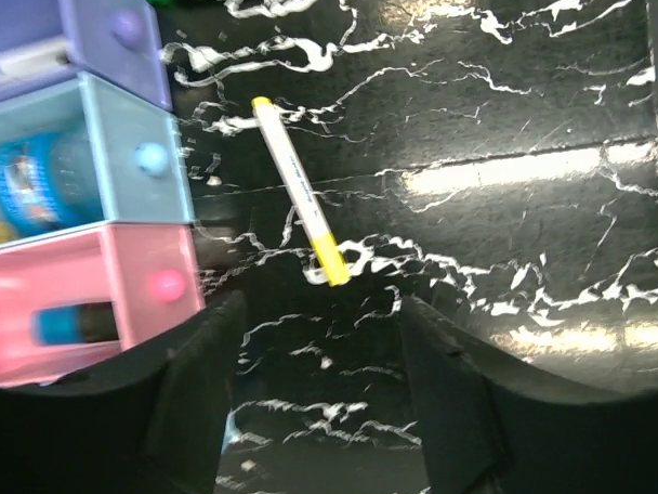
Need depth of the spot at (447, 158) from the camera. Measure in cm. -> Close to 24.5 cm.
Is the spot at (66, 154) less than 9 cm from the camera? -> no
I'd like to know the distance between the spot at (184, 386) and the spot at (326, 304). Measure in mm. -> I'd say 183 mm.
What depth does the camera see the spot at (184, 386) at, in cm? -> The depth is 8.2 cm.
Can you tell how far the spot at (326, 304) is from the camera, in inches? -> The spot at (326, 304) sits about 10.4 in away.
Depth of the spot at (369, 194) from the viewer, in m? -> I'd say 0.255 m.
